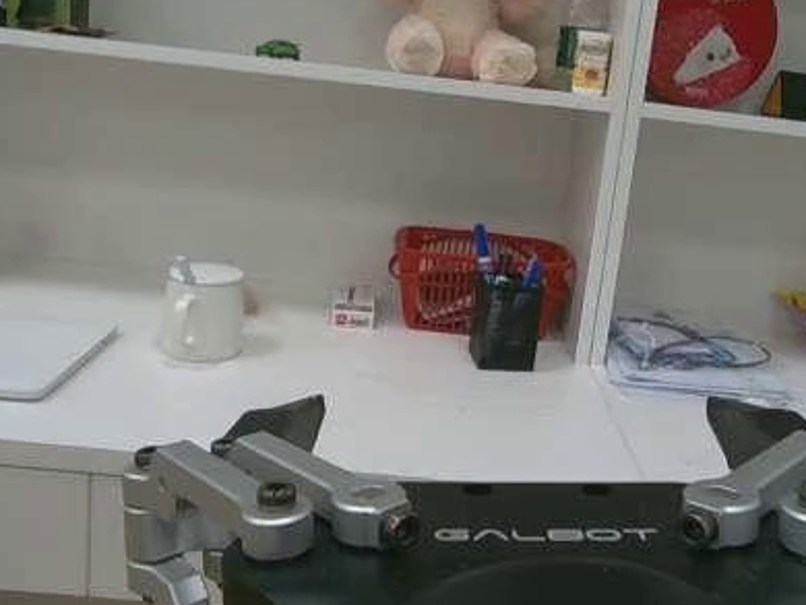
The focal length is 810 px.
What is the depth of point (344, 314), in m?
1.104
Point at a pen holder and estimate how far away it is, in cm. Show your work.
Pixel: (509, 308)
Opposite edges: (473, 320), (537, 327)
Apparent size = √((537 − 473)² + (327 − 320)²) = 64 px
Physical size ≈ 8.0 cm
Distance = focal length × physical size / apparent size = 810 × 8.0 / 64 = 101.2 cm
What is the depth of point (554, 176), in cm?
126.4
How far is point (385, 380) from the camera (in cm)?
93.7
